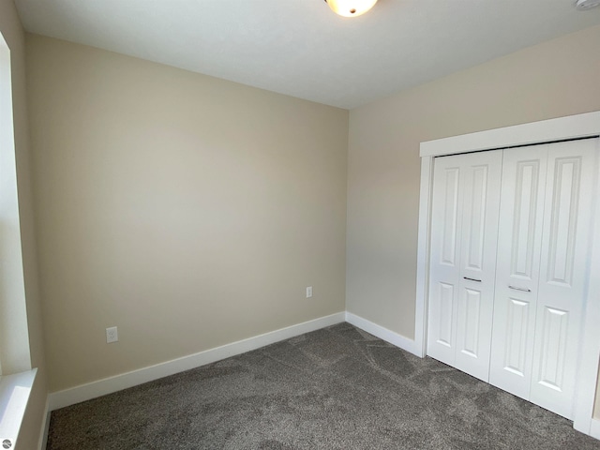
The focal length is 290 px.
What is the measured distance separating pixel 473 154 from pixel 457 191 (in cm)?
33

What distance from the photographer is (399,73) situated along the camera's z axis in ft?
8.05

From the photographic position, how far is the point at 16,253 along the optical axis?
1523 millimetres

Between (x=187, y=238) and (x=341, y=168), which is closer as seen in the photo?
(x=187, y=238)

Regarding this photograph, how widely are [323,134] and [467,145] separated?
1.49 meters

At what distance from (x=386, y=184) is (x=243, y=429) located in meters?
2.50

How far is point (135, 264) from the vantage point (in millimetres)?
2303

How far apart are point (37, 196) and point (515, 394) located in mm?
3773

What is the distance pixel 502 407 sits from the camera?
2.12 meters

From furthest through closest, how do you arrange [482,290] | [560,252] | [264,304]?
[264,304] > [482,290] > [560,252]

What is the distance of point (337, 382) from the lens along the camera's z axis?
2.40 metres

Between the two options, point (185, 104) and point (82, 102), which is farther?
point (185, 104)

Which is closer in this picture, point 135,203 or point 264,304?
point 135,203

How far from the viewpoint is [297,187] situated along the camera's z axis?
124 inches

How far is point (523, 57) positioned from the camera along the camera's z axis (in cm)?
209

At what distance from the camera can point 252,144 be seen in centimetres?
281

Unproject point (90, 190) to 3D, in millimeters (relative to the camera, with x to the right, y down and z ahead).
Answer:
(-1532, -250, 2115)

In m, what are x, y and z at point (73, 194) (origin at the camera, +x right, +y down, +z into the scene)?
(-1.61, -0.22, 2.06)

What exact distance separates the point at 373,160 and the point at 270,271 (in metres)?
1.66

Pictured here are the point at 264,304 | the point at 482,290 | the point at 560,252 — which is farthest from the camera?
the point at 264,304

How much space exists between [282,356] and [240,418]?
0.84 metres

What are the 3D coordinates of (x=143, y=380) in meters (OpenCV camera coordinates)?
(-1.29, 1.28, 2.39)

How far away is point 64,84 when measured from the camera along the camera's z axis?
1.99m
